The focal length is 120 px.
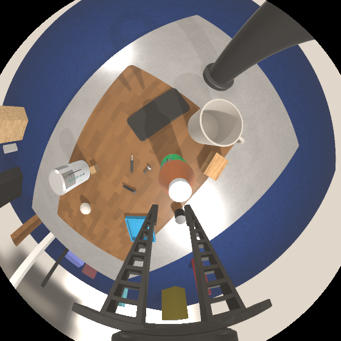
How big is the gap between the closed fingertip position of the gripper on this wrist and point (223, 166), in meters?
0.218

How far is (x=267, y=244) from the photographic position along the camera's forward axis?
157.8 centimetres

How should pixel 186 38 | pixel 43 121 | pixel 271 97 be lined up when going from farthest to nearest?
pixel 43 121 > pixel 271 97 > pixel 186 38

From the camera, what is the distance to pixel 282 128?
0.977 feet

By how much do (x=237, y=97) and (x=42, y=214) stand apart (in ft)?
3.276

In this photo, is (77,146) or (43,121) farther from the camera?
(43,121)

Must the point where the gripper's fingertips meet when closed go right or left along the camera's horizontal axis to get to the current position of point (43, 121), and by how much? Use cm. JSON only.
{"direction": "left", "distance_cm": 171.0}

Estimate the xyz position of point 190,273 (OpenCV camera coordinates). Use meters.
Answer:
(0.364, 1.828, 1.603)

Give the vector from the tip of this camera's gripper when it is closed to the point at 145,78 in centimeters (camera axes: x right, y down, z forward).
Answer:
(-6.7, -28.2, 14.0)

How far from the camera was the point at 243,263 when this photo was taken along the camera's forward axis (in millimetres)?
1673

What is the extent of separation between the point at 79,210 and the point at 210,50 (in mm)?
710

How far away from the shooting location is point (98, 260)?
0.429 metres

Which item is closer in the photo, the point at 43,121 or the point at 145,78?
the point at 145,78

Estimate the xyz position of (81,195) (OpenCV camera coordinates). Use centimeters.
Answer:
(-30.2, 8.6, 33.2)

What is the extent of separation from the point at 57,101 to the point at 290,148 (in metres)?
2.090

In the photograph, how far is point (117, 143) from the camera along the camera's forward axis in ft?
0.975

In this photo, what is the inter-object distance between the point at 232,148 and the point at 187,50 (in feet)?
1.083

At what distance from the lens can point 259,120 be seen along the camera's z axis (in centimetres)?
29.3

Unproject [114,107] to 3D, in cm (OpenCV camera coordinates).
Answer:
(-15.1, -16.8, 27.3)

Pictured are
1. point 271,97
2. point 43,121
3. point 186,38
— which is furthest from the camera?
point 43,121

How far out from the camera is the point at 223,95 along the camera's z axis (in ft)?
0.900

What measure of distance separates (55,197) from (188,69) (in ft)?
2.159

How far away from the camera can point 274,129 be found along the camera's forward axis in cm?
29.9

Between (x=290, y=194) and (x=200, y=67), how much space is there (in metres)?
2.295

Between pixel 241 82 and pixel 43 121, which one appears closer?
pixel 241 82

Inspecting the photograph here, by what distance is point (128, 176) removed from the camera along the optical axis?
321 millimetres
